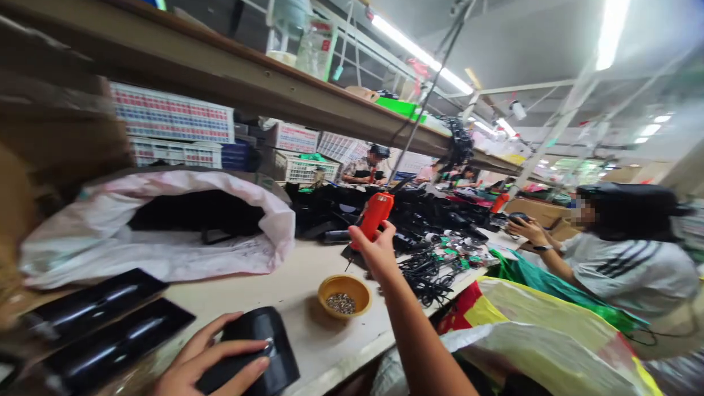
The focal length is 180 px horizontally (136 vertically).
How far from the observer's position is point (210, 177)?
0.356 meters

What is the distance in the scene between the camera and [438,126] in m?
0.658

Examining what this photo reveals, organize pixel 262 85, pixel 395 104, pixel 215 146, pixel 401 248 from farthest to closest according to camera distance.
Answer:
pixel 215 146 → pixel 401 248 → pixel 395 104 → pixel 262 85

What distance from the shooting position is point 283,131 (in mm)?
2327

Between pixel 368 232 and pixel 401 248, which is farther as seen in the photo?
pixel 401 248

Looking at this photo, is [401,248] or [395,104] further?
[401,248]

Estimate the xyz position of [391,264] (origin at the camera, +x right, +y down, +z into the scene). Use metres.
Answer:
(0.062, 0.139, 0.287)

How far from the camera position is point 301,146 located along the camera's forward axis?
2591mm

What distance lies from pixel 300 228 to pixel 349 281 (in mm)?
260

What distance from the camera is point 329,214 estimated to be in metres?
0.683

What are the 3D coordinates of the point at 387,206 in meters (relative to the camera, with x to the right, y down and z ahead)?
(0.066, 0.021, 0.342)

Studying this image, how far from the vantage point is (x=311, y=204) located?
772mm

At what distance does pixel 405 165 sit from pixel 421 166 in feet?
1.811

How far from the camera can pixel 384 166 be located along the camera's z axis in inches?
74.19

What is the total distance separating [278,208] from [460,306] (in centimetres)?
63.2

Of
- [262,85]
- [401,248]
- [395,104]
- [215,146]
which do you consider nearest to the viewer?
[262,85]

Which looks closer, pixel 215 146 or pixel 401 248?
pixel 401 248

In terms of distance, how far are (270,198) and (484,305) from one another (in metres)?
0.638

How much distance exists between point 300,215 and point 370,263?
1.459 feet

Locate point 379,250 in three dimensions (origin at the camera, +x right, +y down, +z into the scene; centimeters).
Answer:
(4.4, 11.4, 29.5)

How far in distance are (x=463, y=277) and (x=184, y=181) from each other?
782 mm

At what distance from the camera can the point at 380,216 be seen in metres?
0.350

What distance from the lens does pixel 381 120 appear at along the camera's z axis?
40.3 centimetres
